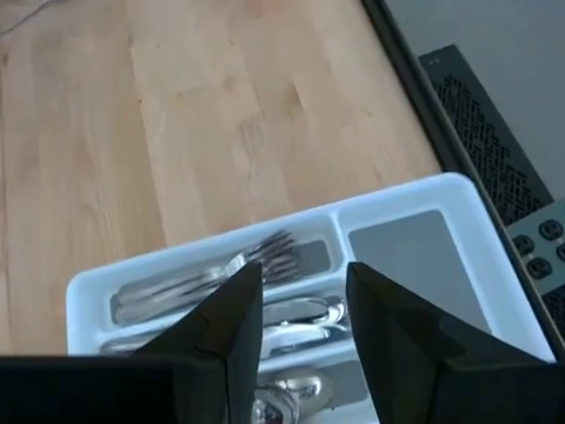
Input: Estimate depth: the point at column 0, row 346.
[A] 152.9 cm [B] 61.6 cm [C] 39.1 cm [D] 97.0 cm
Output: C
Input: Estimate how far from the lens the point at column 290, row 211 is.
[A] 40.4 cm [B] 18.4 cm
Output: A
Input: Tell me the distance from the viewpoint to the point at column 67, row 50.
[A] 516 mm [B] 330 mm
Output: A
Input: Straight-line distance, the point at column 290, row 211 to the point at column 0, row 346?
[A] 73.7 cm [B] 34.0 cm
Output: B
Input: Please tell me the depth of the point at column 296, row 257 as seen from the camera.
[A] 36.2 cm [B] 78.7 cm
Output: A
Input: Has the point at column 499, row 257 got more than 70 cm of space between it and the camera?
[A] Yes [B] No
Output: B
